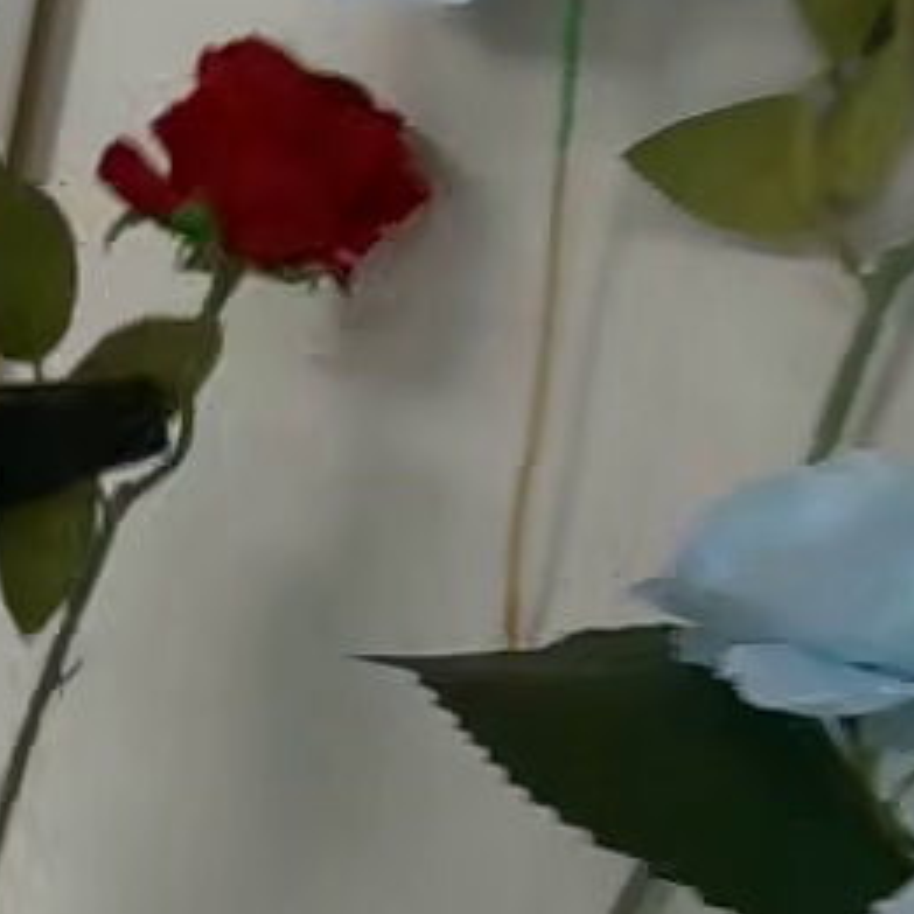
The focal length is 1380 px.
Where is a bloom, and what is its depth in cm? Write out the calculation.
Location: (278, 162)
Endpoints: (170, 109), (397, 226)
Size in pixels = √((397 − 170)² + (226 − 109)²) = 255 px
Physical size ≈ 7.7 cm
Distance from the camera = focal length × physical size / size in pixels = 1380 × 7.7 / 255 = 41.7 cm
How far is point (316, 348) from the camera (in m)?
0.476
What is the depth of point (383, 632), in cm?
43.4
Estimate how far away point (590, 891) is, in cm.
35.8
